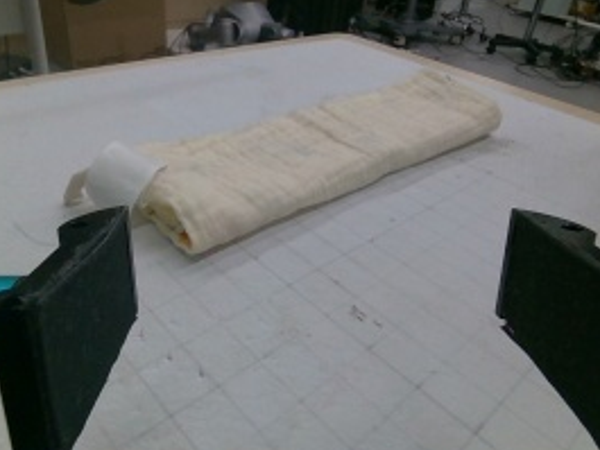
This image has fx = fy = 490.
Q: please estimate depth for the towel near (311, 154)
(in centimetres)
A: 30 cm
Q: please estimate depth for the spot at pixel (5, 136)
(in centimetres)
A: 31 cm
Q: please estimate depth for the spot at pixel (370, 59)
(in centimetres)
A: 57 cm
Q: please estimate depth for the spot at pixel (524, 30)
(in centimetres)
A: 388 cm
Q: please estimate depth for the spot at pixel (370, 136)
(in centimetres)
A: 33 cm
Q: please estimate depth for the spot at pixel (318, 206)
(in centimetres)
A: 29 cm
